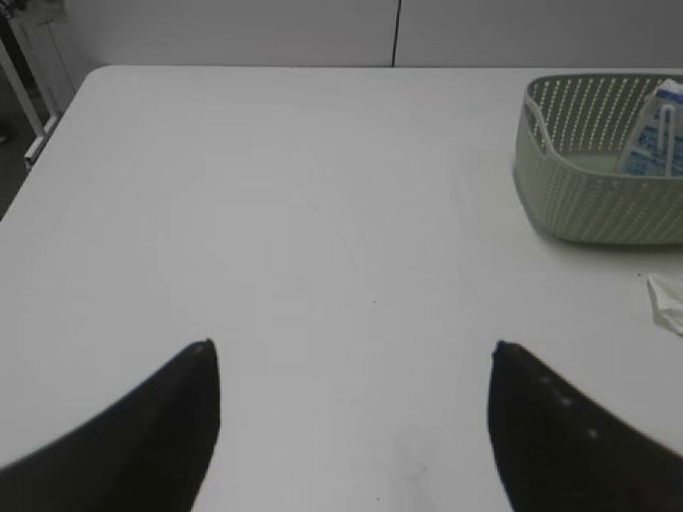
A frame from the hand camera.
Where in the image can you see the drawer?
No drawer in this image

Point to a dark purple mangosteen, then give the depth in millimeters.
No dark purple mangosteen visible

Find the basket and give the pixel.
(587, 196)

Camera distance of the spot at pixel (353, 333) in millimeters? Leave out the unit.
398

